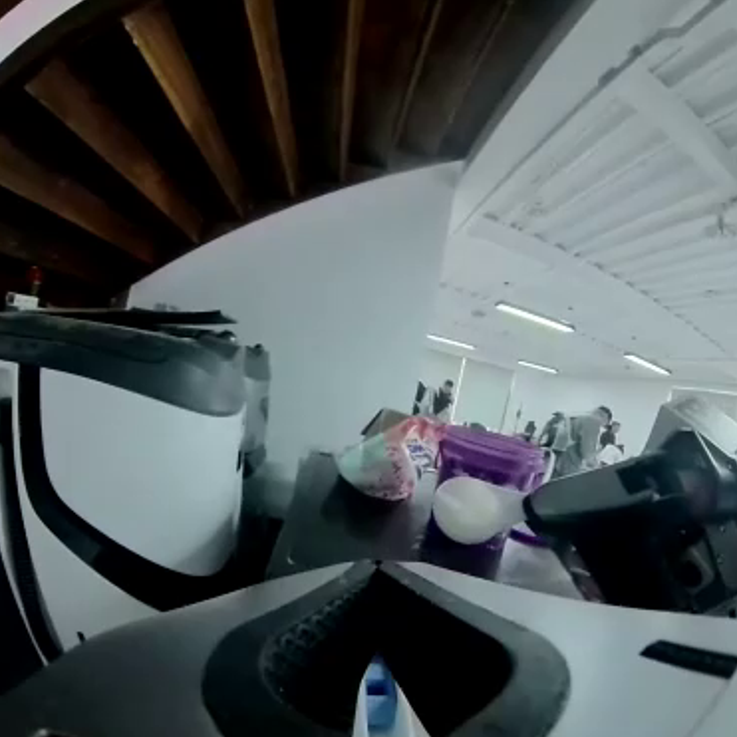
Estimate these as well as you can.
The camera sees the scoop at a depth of seven inches.
